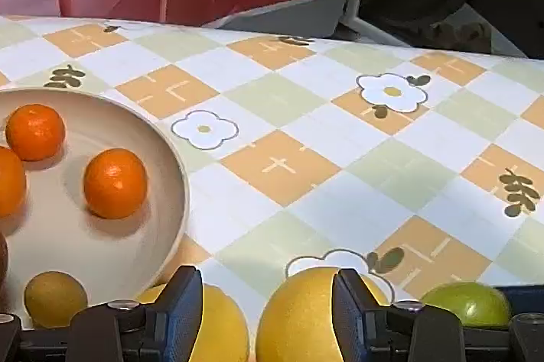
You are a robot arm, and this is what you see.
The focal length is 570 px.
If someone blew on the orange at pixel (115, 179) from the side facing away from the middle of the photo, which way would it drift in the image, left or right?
Right
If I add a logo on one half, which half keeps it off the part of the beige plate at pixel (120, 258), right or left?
Right
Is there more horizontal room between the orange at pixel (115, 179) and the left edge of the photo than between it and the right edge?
No
